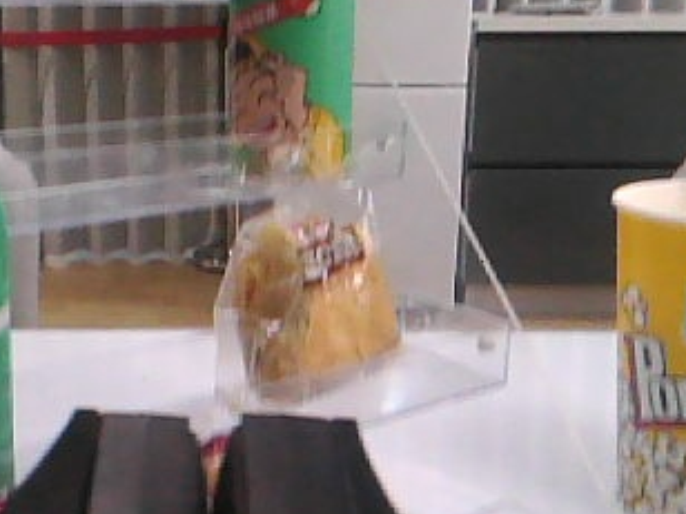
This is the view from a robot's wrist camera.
Operator: Tell me the distance from the viewpoint to pixel [257, 74]. Answer in cm. Just the number.
Robot: 55.4
Operator: How far away from the viewer does pixel [397, 341] sit? Answer in cm. Just the number.
Robot: 54.6
Operator: i need the depth for pixel [312, 512]
Answer in cm. Just the number.
Robot: 9.7
Operator: the depth at pixel [272, 346]? Answer in cm. Just the number.
Robot: 50.3
Operator: Range to pixel [270, 361]? Answer in cm. Just the number.
Robot: 50.3
Operator: Let me check the distance from pixel [397, 341] to pixel [96, 339]. Answer in cm. Just the number.
Robot: 43.5
Operator: What depth would a depth sensor at the camera report for pixel [624, 390]? Answer in cm. Just the number.
Robot: 63.3
